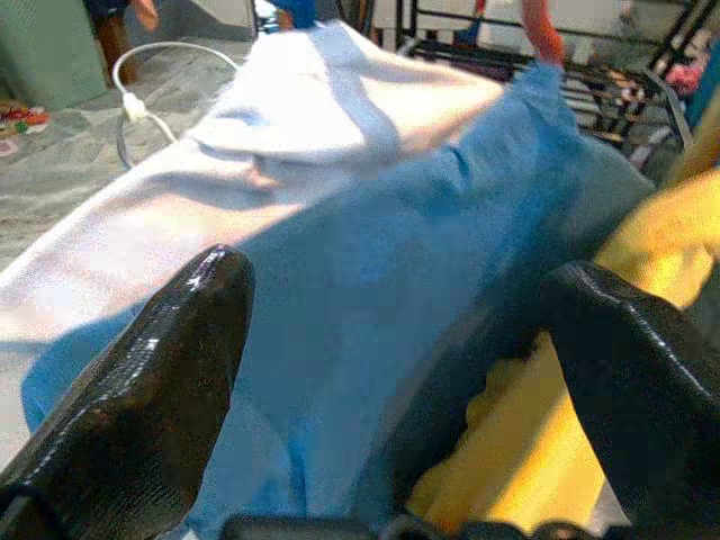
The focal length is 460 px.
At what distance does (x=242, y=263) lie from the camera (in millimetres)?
92

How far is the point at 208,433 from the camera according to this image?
0.252ft

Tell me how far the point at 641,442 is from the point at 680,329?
1.8 cm

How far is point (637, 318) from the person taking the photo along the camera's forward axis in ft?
0.238

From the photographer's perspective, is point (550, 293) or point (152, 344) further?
point (550, 293)

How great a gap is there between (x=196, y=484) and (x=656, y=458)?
2.80 inches

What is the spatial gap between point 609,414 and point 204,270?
7.5cm

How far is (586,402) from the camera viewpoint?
8.5 centimetres

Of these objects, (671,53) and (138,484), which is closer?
(138,484)

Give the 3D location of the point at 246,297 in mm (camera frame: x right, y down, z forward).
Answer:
(-23, 7, 94)

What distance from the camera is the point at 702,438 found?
6.1 cm

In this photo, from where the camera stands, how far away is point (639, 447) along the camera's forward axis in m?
0.071

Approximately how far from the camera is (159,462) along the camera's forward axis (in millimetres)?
63

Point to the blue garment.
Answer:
(371, 305)

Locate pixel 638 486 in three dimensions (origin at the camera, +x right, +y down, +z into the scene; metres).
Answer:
(0.044, 0.035, 0.071)

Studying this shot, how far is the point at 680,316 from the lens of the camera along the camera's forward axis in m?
0.073
